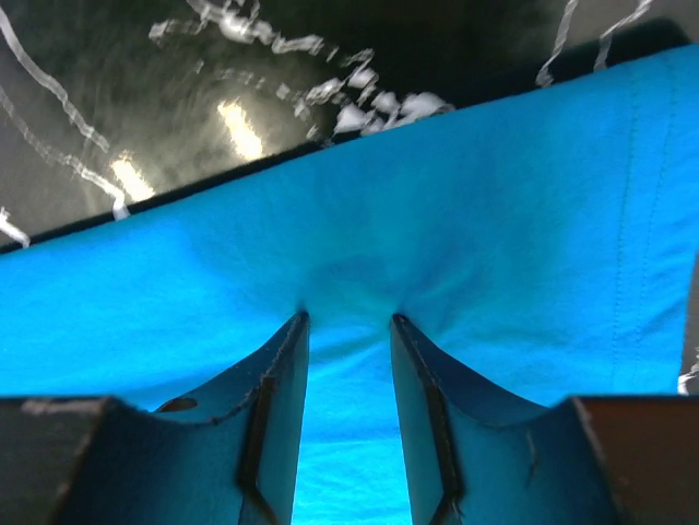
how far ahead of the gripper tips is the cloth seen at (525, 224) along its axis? 6 millimeters
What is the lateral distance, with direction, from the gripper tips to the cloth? Right 51 millimeters
